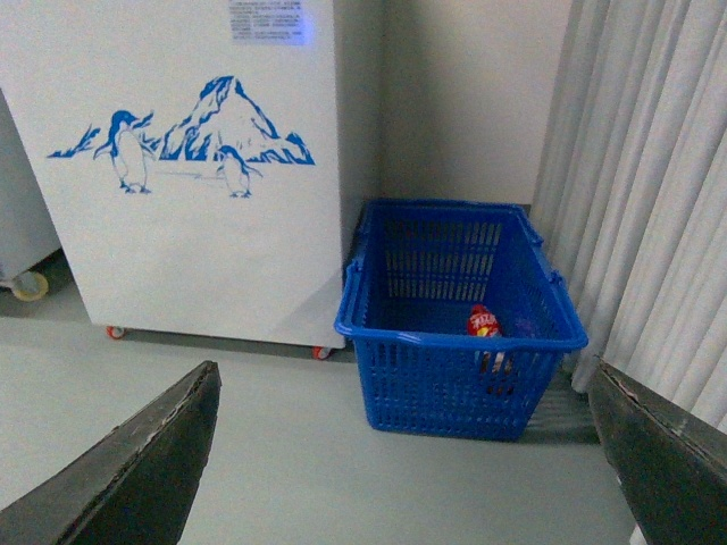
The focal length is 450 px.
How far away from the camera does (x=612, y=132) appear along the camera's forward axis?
0.69 metres

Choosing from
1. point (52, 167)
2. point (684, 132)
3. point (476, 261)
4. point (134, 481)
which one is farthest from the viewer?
point (476, 261)

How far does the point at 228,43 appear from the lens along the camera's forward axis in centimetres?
58.9

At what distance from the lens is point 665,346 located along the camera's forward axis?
56.9 cm

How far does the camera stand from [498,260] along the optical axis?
0.96 meters

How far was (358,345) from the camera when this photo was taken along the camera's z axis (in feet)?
2.12

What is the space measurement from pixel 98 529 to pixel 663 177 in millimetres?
656

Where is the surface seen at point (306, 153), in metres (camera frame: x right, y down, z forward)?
(-0.084, -0.181, 0.660)

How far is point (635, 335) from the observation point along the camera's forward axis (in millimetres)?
641

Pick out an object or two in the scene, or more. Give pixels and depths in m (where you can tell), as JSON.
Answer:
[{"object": "blue basket", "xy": [444, 391], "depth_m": 0.702}, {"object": "smooth grey floor", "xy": [262, 453]}]

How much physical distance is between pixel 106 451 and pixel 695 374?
62.1cm

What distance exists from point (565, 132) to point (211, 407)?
95.9 centimetres

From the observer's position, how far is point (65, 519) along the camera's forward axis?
0.06m

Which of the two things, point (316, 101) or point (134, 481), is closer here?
point (134, 481)

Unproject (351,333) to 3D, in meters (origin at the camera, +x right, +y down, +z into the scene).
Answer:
(-0.017, 0.076, 0.621)

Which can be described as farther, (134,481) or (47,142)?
(47,142)

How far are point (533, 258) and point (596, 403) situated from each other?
0.70 meters

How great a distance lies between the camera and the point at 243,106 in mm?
630
